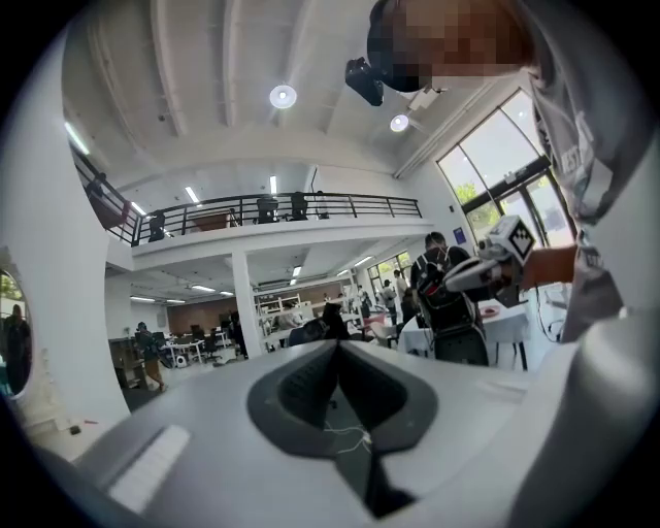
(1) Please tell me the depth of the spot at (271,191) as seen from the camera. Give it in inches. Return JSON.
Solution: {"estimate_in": 229.2}
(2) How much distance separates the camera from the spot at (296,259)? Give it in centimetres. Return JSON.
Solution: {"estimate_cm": 484.5}
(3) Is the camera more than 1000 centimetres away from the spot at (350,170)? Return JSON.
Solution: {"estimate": false}
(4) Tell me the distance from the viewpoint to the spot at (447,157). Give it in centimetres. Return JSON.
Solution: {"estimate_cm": 409.7}
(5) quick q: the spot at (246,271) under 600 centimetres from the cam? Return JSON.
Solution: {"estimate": true}
